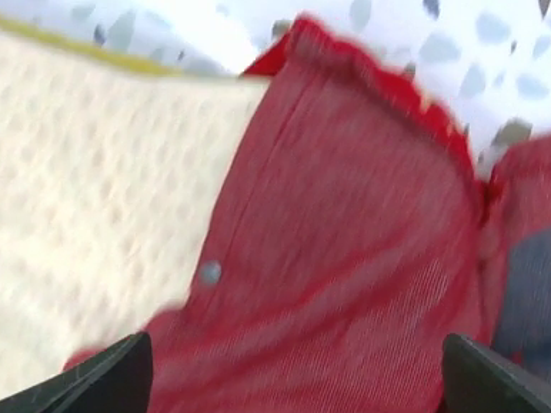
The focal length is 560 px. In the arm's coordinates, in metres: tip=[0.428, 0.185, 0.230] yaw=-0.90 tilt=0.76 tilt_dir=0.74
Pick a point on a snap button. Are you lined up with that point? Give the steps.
Snap button: at (209, 272)
Going straight down, the gripper lands at: (313, 291)
Error right in the picture ~ -0.054 m
Error up in the picture ~ 0.006 m
Picture right, in the arm's axes = (cos(yaw), sin(yaw)) = (cos(-0.90), sin(-0.90)) = (0.622, -0.783)
Picture up, in the arm's axes = (-sin(yaw), cos(yaw)) = (0.783, 0.622)
Move = error right * picture right + error up * picture up = -0.054 * (0.622, -0.783) + 0.006 * (0.783, 0.622) = (-0.029, 0.046) m
Target = tip + move = (0.428, 0.185) + (-0.029, 0.046) = (0.399, 0.231) m
Distance to move = sqrt((-0.029)**2 + 0.046**2) = 0.054 m
Lined up (within 0.02 m)? 0.054 >= 0.02, so no
